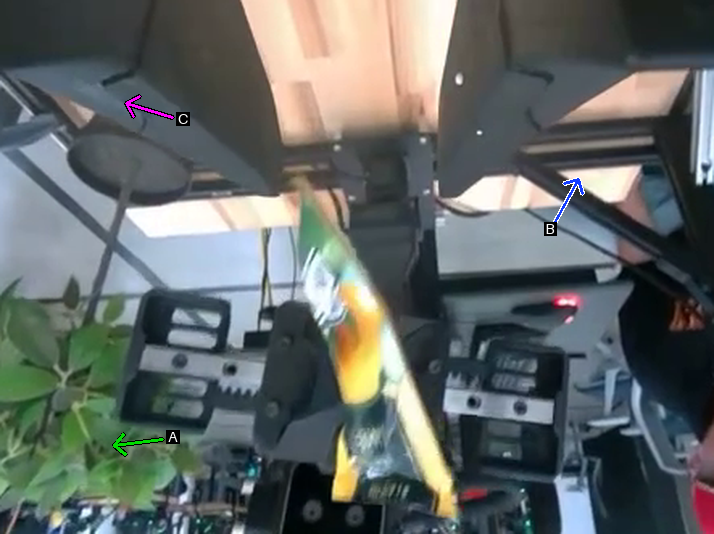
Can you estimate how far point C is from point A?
~42 cm
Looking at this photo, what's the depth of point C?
~7 cm
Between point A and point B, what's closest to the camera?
Point A
